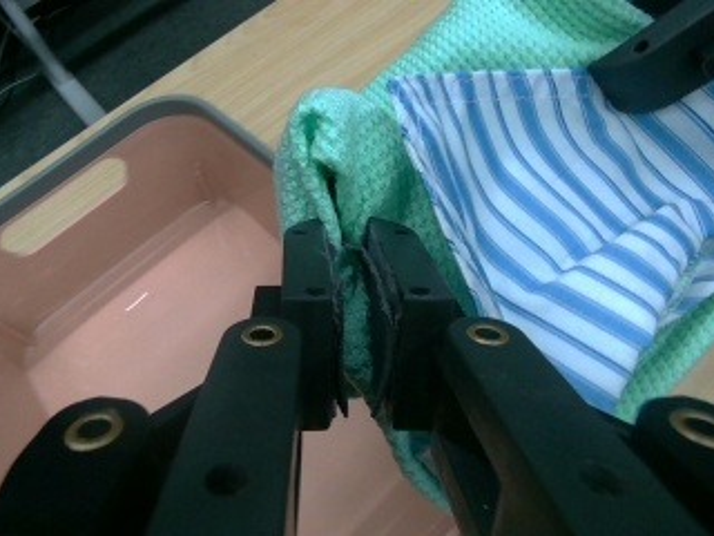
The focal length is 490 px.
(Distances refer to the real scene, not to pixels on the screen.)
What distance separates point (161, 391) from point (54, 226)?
11.9 cm

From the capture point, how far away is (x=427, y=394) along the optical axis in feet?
0.278

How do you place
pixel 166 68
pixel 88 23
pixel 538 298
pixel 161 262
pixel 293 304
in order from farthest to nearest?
pixel 88 23 > pixel 166 68 > pixel 161 262 > pixel 538 298 > pixel 293 304

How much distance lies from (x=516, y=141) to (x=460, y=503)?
0.081 metres

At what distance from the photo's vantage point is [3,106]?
1.479 metres

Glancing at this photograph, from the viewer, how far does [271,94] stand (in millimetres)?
396

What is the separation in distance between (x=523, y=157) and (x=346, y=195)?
43mm

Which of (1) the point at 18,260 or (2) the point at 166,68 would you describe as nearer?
(1) the point at 18,260

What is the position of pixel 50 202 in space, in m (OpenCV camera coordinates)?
(-0.186, -0.040, 0.276)

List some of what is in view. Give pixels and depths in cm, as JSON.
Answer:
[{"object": "mint-green cloth", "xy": [313, 168], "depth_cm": 10.4}]

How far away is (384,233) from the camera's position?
102mm

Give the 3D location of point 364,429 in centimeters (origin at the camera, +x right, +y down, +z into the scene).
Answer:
(0.4, 8.4, 25.2)

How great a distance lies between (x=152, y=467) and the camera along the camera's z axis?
59 mm

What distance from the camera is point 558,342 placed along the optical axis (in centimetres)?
10.1

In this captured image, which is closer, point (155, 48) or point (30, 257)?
point (30, 257)

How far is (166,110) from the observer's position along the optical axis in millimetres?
275

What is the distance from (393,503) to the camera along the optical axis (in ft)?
0.771

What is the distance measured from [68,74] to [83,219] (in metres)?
1.516
